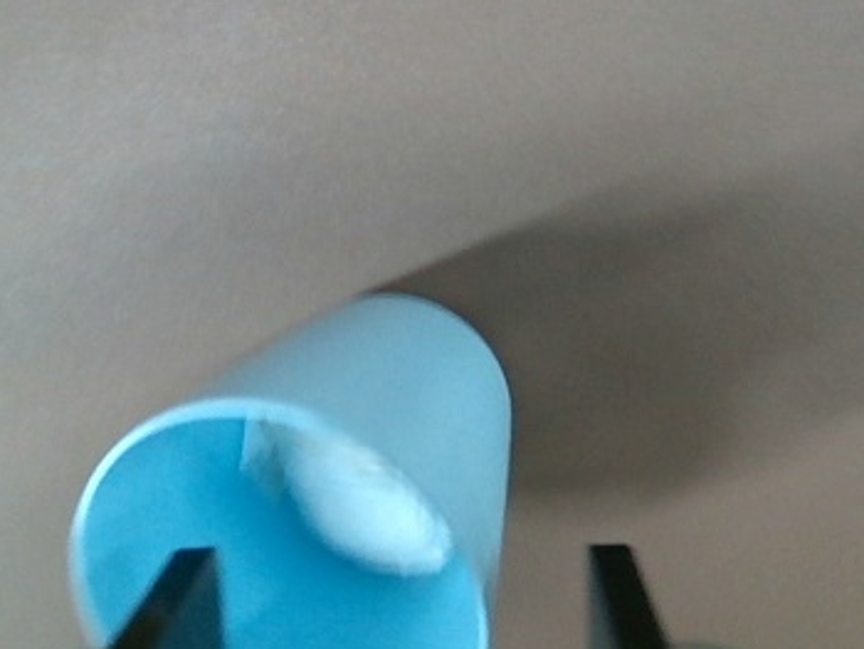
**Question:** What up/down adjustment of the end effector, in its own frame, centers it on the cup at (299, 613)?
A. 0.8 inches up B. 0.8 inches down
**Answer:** B

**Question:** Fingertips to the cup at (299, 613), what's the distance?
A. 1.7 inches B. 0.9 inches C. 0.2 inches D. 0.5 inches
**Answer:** A

